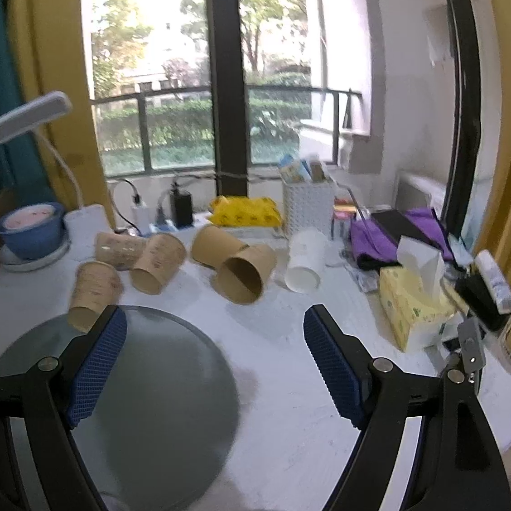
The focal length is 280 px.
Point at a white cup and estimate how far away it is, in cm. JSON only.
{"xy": [305, 264], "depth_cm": 37.3}
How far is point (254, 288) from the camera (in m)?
0.398
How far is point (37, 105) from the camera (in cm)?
31.9
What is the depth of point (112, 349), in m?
0.092
